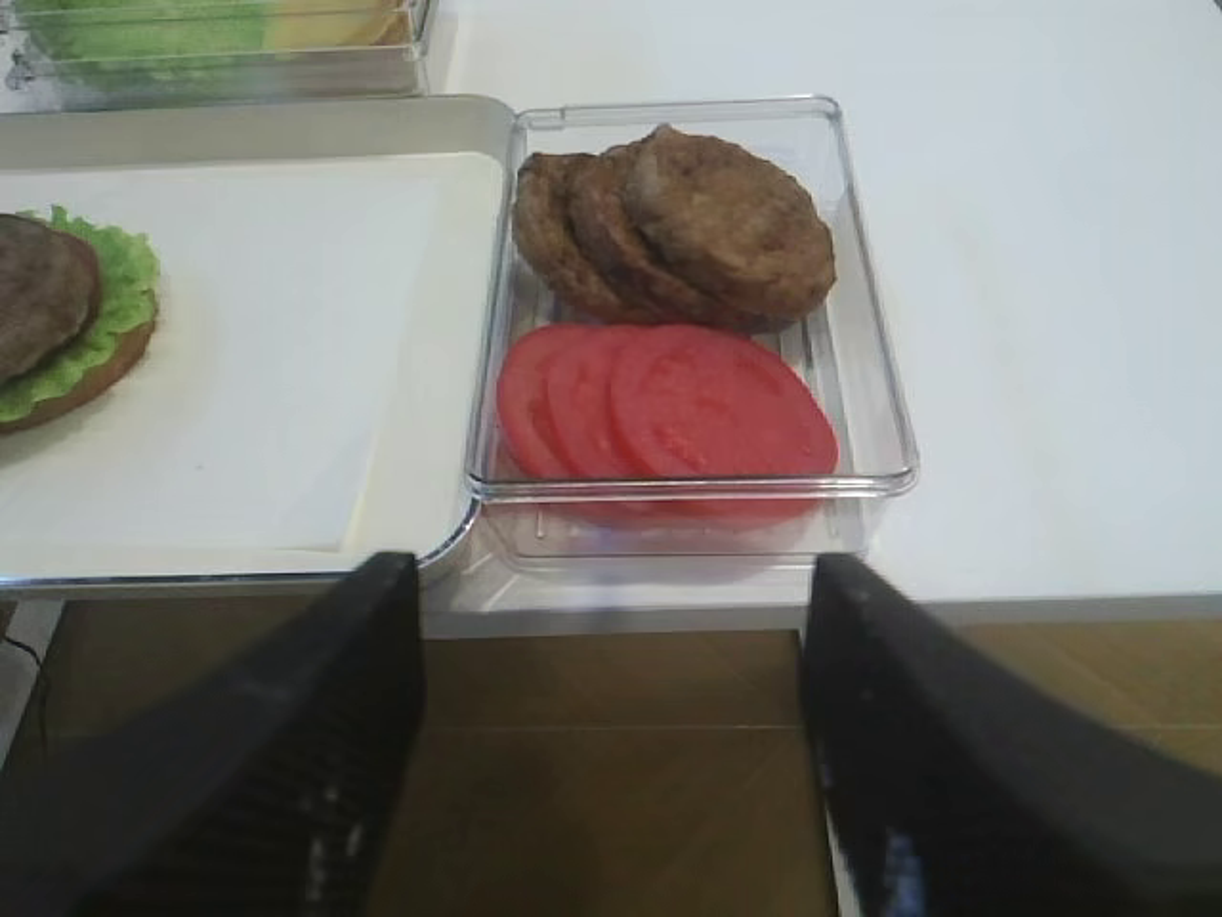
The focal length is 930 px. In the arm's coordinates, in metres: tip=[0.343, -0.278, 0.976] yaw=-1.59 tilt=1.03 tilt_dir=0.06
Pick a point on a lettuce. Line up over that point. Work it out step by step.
Lettuce: at (125, 256)
Where the gripper would land: (685, 884)
Offset right in the picture ~ -0.217 m
Offset up in the picture ~ 0.233 m
Picture right, in the arm's axes = (cos(yaw), sin(yaw)) = (cos(-1.59), sin(-1.59)) = (-0.019, -1.000)
Picture up, in the arm's axes = (-sin(yaw), cos(yaw)) = (1.000, -0.019)
Move = offset right * picture right + offset up * picture up = -0.217 * (-0.019, -1.000) + 0.233 * (1.000, -0.019) = (0.237, 0.213) m
Target = tip + move = (0.343, -0.278) + (0.237, 0.213) = (0.580, -0.065) m
Distance to move = sqrt(0.237**2 + 0.213**2) = 0.319 m
Lined up before the move (within 0.02 m)? 0.319 >= 0.02, so no
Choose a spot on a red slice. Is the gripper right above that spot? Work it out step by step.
Red slice: at (524, 415)
Where the gripper would land: (685, 884)
Offset right in the picture ~ -0.045 m
Offset up in the picture ~ 0.132 m
Picture right, in the arm's axes = (cos(yaw), sin(yaw)) = (cos(-1.59), sin(-1.59)) = (-0.019, -1.000)
Picture up, in the arm's axes = (-sin(yaw), cos(yaw)) = (1.000, -0.019)
Move = offset right * picture right + offset up * picture up = -0.045 * (-0.019, -1.000) + 0.132 * (1.000, -0.019) = (0.133, 0.042) m
Target = tip + move = (0.343, -0.278) + (0.133, 0.042) = (0.476, -0.236) m
Distance to move = sqrt(0.133**2 + 0.042**2) = 0.139 m
Lined up (within 0.02 m)? 0.139 >= 0.02, so no
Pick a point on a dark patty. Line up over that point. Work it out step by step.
Dark patty: at (48, 277)
Where the gripper would land: (685, 884)
Offset right in the picture ~ -0.219 m
Offset up in the picture ~ 0.195 m
Picture right, in the arm's axes = (cos(yaw), sin(yaw)) = (cos(-1.59), sin(-1.59)) = (-0.019, -1.000)
Picture up, in the arm's axes = (-sin(yaw), cos(yaw)) = (1.000, -0.019)
Move = offset right * picture right + offset up * picture up = -0.219 * (-0.019, -1.000) + 0.195 * (1.000, -0.019) = (0.199, 0.215) m
Target = tip + move = (0.343, -0.278) + (0.199, 0.215) = (0.542, -0.063) m
Distance to move = sqrt(0.199**2 + 0.215**2) = 0.293 m
Lined up before the move (within 0.02 m)? 0.293 >= 0.02, so no
